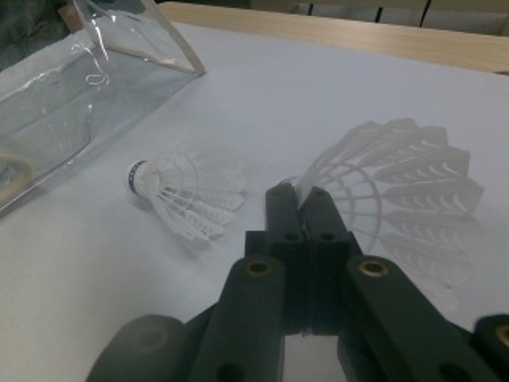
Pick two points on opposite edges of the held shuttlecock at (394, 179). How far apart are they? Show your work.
Actual span ≈ 6.4 cm
Edges: (347, 135), (469, 249)
Span in pixels = √((469 - 347)² + (249 - 135)²) = 167 px
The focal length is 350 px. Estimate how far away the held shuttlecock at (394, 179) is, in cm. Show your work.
Depth = focal length · actual span / span in pixels = 350 · 6.4 / 167 = 13.4 cm
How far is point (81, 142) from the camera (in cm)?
29.6
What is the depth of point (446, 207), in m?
0.135
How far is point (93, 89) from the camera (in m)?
0.360
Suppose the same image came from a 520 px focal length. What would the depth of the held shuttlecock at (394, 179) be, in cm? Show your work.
Depth = focal length · actual span / span in pixels = 520 · 6.4 / 167 = 19.9 cm
